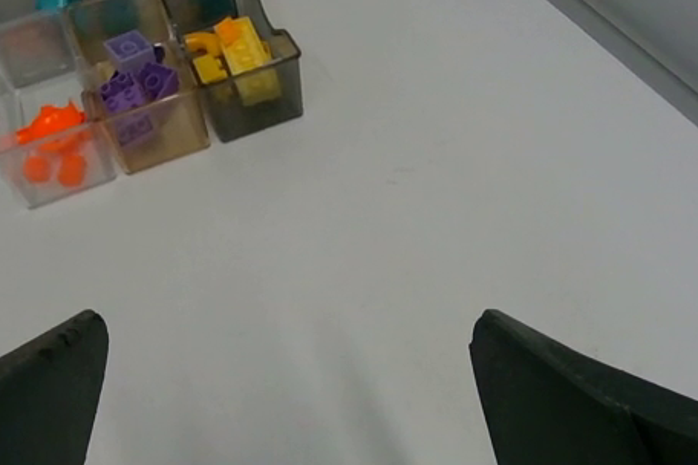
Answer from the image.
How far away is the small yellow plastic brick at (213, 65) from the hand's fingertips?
Around 39.2cm, I'd say.
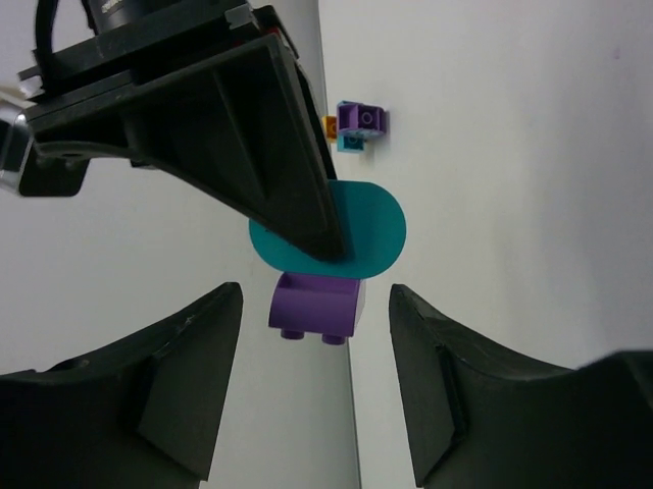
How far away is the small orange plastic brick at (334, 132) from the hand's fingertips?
Around 41.9cm, I'd say.
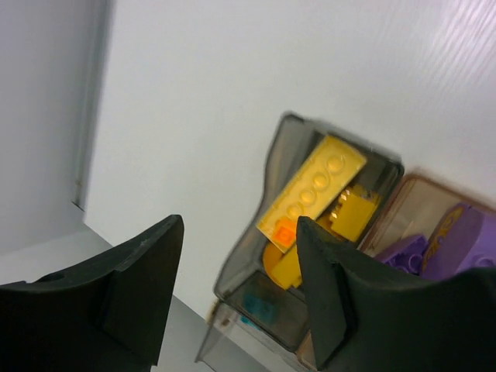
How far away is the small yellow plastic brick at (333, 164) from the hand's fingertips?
Around 9.8cm, I'd say.
